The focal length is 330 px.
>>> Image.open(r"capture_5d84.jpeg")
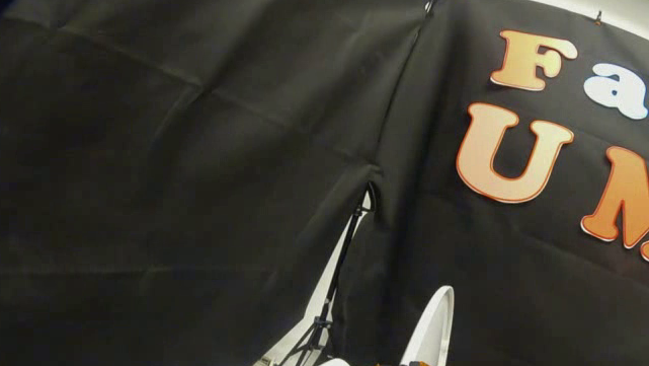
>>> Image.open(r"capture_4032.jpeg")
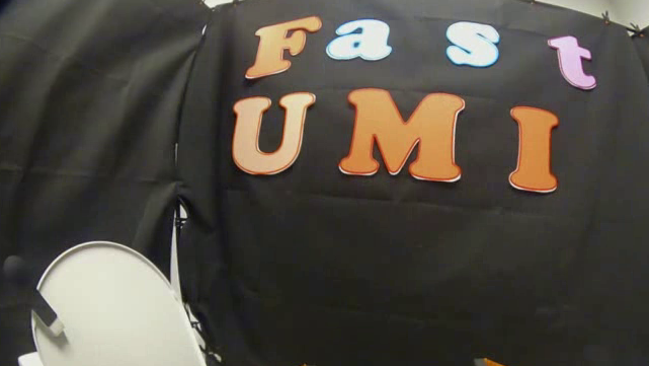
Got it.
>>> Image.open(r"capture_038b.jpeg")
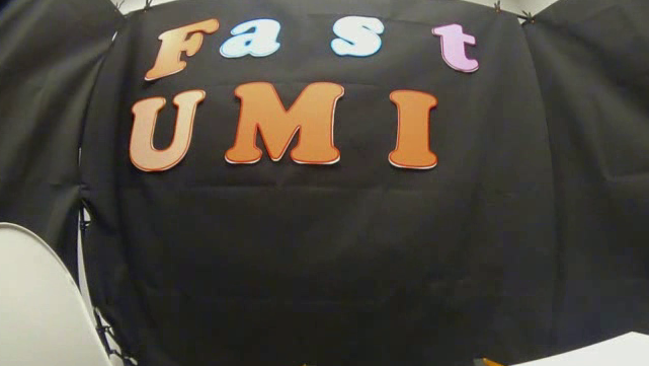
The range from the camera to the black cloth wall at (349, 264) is 121 cm.
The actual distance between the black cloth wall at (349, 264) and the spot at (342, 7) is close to 138 cm.
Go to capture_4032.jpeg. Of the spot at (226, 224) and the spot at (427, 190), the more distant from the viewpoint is the spot at (226, 224).
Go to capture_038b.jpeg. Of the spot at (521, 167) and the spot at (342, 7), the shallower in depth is the spot at (521, 167).
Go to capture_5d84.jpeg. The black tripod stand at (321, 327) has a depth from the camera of 154 cm.
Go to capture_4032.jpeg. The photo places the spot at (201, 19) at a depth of 149 cm.
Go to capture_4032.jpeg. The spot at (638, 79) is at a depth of 88 cm.
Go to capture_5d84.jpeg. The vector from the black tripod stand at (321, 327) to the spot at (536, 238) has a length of 117 cm.
